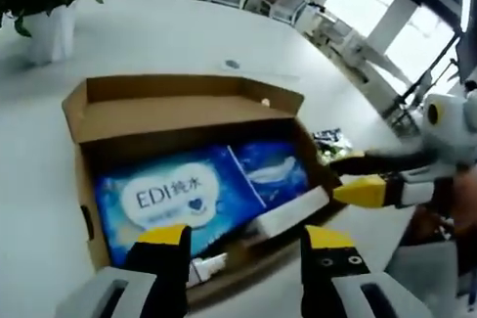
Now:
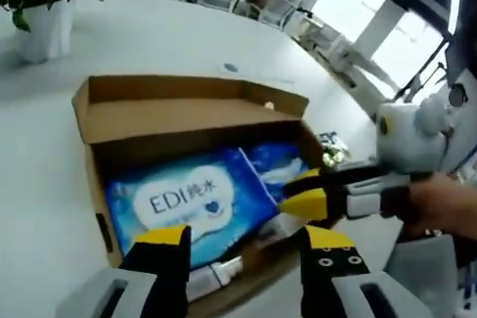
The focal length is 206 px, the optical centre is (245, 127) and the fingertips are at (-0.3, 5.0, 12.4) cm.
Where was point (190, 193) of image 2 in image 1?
[174, 189]
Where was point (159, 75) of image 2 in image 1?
[156, 74]
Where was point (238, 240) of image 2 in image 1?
[220, 237]
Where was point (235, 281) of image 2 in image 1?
[215, 278]
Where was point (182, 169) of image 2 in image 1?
[169, 166]
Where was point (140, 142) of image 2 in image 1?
[128, 140]
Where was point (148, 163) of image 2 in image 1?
[136, 160]
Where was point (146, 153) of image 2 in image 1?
[134, 150]
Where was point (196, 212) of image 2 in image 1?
[180, 209]
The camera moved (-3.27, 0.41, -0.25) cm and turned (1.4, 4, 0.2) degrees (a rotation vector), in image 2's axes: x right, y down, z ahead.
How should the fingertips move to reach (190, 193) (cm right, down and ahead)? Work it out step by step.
Same point in image 1: (174, 189)
Lens distortion: too large to triangulate
Estimated depth: about 20.2 cm
Right of the camera: about -5.8 cm
Down from the camera: about 6.8 cm
Offset = (right, down, depth) - fingertips = (-5.8, 6.8, 20.2) - (-0.3, 5.0, 12.4) = (-5.5, 1.8, 7.8) cm
Between the fingers? no
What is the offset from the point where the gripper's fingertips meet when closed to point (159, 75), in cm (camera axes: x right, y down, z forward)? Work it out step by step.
Same point in image 1: (156, 74)
Lens distortion: too large to triangulate
Estimated depth: about 30.0 cm
Right of the camera: about -13.7 cm
Down from the camera: about -8.2 cm
Offset = (right, down, depth) - fingertips = (-13.7, -8.2, 30.0) - (-0.3, 5.0, 12.4) = (-13.4, -13.2, 17.6) cm
Between the fingers? no
